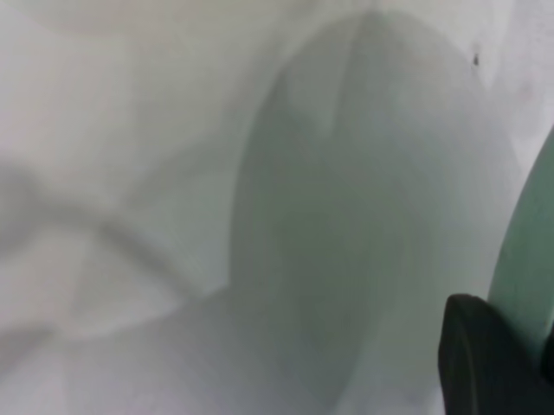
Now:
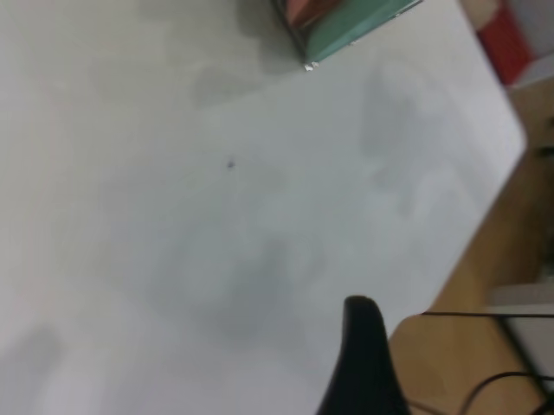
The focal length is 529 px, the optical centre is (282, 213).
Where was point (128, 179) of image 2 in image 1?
[342, 75]
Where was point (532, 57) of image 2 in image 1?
out of view
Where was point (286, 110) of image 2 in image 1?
out of view
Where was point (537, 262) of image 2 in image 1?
out of view
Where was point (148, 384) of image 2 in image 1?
out of view
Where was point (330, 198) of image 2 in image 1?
out of view
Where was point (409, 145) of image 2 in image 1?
out of view
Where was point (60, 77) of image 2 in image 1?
out of view
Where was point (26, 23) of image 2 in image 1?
out of view
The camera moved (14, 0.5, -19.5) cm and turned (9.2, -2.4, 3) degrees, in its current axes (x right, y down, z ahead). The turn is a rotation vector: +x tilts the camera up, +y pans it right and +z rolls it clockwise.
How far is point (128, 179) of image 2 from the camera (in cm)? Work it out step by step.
Same point in image 1: (342, 75)
Lens distortion: small
Corrected for the turn = (342, 75) rotated by (-9.2, 2.4, -3) degrees = (358, 159)
Parallax in x = 358 - 128 = 230 px
Pixels from centre = 358 - 282 = 76 px
Depth = (focal length × move right - pixels from centre × move ahead) / parallax = (529 × 14 - 76 × (-19.5)) / 230 = (7406 - (-1482)) / 230 = 8888 / 230 = 38.6 cm
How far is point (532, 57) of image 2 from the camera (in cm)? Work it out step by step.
Same point in image 1: out of view, so can't triangulate
Estimated depth ≈ 112.5 cm
